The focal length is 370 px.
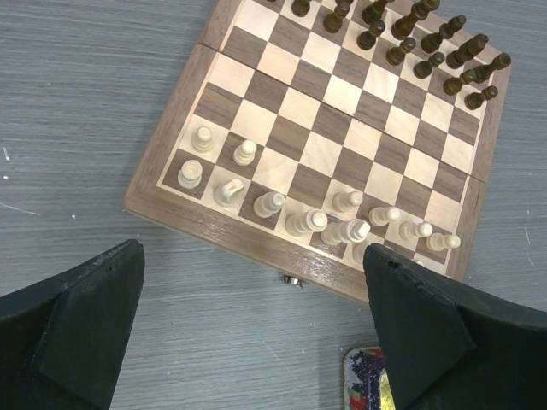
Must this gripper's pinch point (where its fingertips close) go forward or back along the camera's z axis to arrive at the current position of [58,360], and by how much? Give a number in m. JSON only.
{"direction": "back", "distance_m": 0.065}

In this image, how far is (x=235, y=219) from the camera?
0.28 meters

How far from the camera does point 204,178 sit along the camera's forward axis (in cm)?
27.9

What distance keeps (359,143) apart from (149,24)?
0.21m

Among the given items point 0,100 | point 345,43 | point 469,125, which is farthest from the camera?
point 469,125

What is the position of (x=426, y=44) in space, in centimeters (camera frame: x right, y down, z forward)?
(14.3, -15.0, 35.0)

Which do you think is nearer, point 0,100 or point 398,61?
point 0,100

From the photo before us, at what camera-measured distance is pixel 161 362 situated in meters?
0.27

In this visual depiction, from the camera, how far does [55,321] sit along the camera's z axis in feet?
0.27

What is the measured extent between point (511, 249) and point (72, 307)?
411mm

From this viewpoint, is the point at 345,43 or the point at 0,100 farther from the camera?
the point at 345,43

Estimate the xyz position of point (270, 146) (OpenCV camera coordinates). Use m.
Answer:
(-0.003, -0.047, 0.296)

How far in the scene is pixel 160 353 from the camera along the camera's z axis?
0.27 meters

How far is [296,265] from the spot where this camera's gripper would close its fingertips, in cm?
14.5

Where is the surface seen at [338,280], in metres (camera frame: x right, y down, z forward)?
(0.052, 0.060, 0.297)

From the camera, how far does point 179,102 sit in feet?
0.92

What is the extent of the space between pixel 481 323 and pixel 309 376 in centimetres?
26.0

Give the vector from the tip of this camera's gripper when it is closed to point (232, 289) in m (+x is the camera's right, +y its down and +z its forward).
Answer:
(-0.025, 0.049, 0.147)

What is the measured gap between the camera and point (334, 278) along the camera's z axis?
0.971 ft

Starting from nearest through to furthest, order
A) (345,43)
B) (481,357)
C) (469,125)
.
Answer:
(481,357) < (345,43) < (469,125)

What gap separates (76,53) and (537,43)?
48.7 centimetres

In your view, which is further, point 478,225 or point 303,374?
point 478,225

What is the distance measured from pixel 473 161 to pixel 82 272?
0.35m

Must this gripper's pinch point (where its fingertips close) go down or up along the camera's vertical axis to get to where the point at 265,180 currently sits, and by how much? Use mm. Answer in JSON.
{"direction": "up", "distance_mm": 38}

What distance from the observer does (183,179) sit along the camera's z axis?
26.4 cm

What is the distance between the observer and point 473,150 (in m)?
0.35

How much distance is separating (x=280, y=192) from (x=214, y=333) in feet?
0.40
